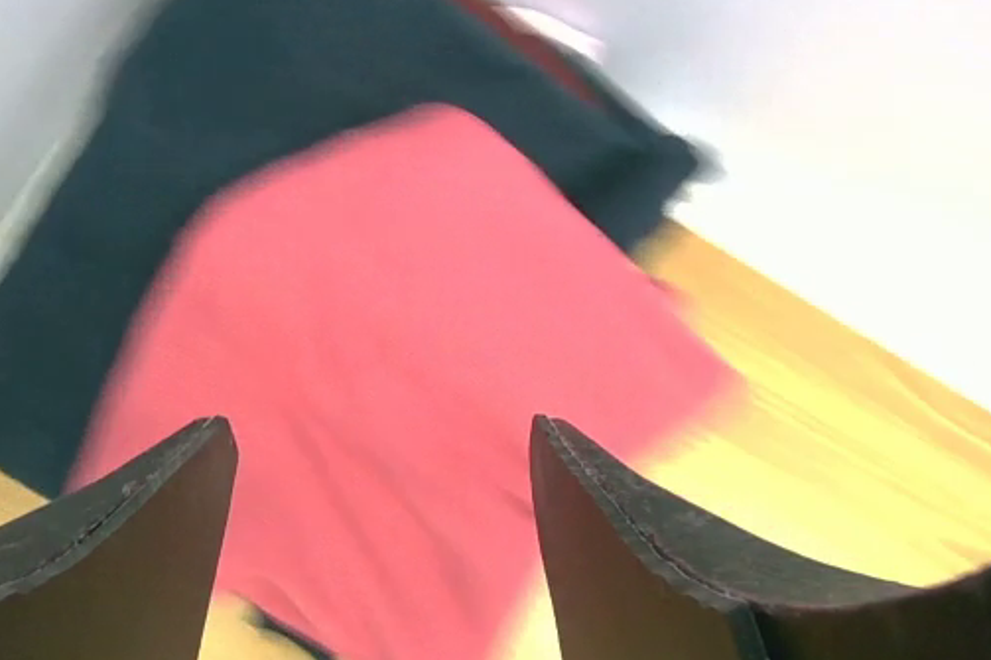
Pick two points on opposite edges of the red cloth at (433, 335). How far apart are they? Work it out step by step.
Real span ~ 18.7 cm
Opposite edges: (221, 586), (555, 192)
Apparent span = sqrt((555 - 221)**2 + (586 - 192)**2) = 517 px
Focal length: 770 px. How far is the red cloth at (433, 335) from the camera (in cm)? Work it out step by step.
Depth = focal length * real span / apparent span = 770 * 18.7 / 517 = 27.9 cm
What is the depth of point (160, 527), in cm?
12.6
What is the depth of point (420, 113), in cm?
30.8
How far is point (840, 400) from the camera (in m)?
0.375
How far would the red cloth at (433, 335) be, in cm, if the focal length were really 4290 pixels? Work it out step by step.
Depth = focal length * real span / apparent span = 4290 * 18.7 / 517 = 155.2 cm
